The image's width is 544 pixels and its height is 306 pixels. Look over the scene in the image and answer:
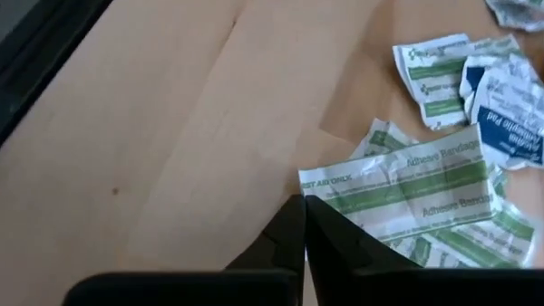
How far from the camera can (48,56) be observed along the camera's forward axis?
108mm

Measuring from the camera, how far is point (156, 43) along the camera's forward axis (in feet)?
0.394

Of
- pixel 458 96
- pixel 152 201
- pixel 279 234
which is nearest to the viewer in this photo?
pixel 279 234

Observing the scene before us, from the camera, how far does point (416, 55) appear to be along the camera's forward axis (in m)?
0.144

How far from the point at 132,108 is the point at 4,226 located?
0.053 m

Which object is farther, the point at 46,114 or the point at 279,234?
the point at 46,114

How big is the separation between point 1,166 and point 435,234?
15.7cm

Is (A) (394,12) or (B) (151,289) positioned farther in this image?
(A) (394,12)

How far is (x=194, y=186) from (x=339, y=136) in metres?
0.063

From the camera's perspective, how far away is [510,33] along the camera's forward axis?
170 millimetres

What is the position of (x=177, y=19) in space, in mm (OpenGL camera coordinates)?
(-40, 57, -126)

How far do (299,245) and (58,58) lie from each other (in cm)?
11.0

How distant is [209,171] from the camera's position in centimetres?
10.8

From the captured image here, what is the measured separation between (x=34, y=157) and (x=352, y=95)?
0.124 meters

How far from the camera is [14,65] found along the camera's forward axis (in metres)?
0.104

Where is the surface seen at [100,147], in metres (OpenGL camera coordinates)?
(-0.060, 0.002, -0.102)

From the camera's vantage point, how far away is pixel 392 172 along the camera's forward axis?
11.9 cm

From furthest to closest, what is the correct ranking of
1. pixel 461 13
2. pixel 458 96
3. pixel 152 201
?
1. pixel 461 13
2. pixel 458 96
3. pixel 152 201

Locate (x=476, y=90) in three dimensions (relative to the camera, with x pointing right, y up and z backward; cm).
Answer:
(10.3, 3.2, -14.5)

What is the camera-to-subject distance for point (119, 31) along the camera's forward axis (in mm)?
118

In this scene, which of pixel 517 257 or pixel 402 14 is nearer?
pixel 517 257

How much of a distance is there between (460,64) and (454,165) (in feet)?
0.202

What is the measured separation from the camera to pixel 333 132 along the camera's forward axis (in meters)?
0.126
